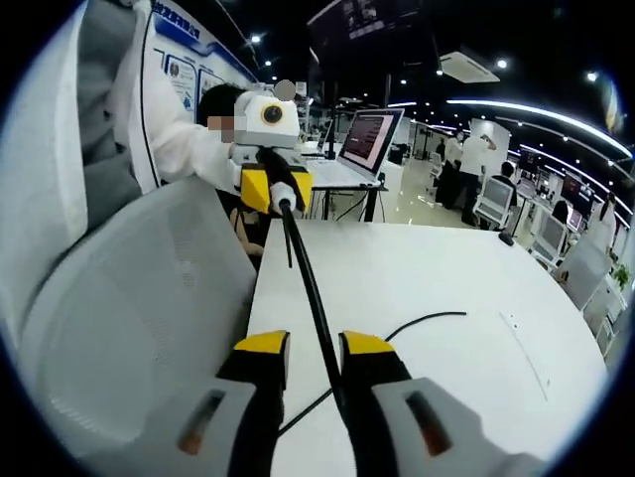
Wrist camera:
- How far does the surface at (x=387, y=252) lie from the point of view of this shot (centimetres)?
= 55.2
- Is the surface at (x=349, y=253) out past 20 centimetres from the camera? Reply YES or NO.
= YES
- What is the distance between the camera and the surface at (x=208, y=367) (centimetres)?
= 24.5
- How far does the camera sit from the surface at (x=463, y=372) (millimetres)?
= 238
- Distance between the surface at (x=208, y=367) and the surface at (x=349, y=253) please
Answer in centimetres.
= 41.3
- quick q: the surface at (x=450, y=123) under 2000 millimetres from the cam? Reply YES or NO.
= NO
